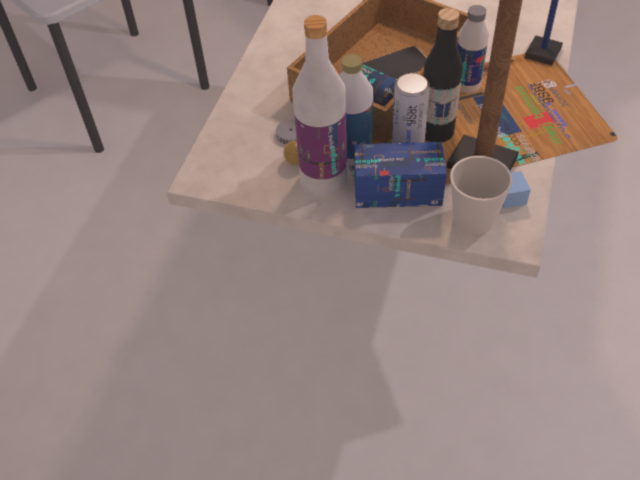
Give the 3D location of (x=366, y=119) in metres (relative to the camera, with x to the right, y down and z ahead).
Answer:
(0.072, -0.187, 1.188)

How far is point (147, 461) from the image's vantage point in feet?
5.222

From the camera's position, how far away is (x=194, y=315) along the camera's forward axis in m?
1.814

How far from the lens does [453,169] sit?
1.115 metres

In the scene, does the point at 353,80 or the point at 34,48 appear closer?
the point at 353,80

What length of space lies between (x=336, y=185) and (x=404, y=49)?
369mm

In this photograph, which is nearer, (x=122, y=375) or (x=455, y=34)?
(x=455, y=34)

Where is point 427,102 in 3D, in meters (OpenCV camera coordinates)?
(0.167, -0.214, 1.191)

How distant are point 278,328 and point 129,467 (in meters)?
0.444

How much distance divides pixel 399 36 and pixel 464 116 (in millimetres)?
246

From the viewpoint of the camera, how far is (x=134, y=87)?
7.700 ft

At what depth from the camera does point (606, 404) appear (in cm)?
163.0

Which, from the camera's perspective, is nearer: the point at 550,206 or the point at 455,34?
the point at 455,34

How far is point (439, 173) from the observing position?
44.80 inches

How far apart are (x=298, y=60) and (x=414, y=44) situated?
25.8cm

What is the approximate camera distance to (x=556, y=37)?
4.741 feet

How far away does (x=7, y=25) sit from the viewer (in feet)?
7.129
